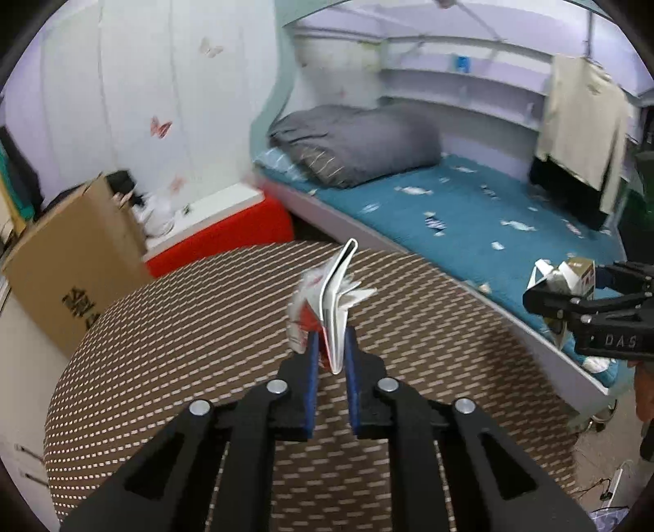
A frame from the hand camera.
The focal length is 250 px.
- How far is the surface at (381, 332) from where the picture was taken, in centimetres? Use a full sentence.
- The distance between the lens and the surface at (381, 332) is 21.7 cm.
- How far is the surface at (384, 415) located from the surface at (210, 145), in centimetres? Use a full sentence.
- Measured in 3D, the distance from the surface at (384, 415) to the surface at (210, 145) is 149.6 cm.
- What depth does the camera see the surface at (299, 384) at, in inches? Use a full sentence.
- Seen from the camera, the surface at (299, 384) lies at a depth of 3.1 in.
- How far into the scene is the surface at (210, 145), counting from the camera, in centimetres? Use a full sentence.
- Relative to the camera, the surface at (210, 145) sits at a depth of 116.2 cm.
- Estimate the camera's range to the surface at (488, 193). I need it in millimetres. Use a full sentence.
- Seen from the camera, the surface at (488, 193) lies at a depth of 1048 mm.
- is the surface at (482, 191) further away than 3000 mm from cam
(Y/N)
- N.
